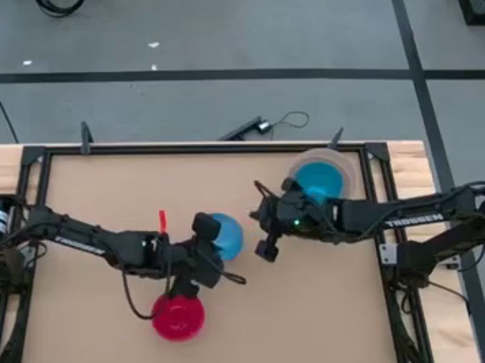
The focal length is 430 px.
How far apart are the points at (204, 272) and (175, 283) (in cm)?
11.1
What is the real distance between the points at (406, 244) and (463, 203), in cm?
24.6
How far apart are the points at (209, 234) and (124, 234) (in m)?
0.19
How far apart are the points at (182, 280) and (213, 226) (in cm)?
15.0
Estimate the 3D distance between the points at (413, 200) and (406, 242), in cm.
20.8
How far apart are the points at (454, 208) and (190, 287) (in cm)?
51.4
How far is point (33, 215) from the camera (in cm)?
68.5
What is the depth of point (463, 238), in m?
0.77
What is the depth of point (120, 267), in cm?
79.2
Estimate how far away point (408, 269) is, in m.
0.90
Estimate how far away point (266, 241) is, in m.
0.90
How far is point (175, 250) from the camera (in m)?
0.78
